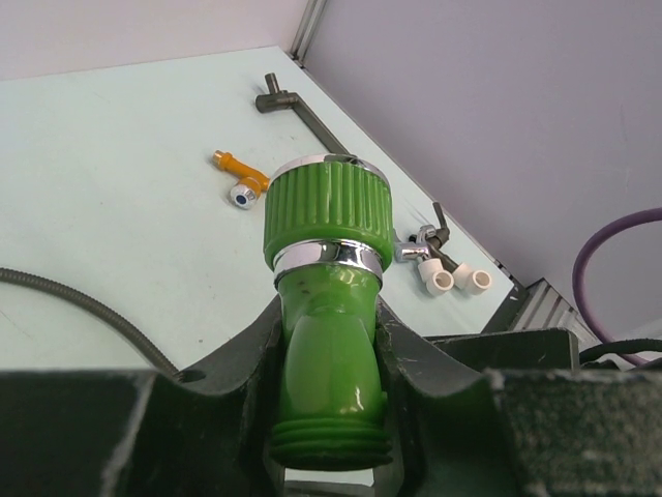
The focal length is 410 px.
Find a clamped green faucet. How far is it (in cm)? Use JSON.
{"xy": [327, 216], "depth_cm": 10.4}
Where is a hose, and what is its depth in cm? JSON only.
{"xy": [12, 276], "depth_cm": 40.3}
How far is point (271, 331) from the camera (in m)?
0.10
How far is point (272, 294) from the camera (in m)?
0.53
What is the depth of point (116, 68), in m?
0.63
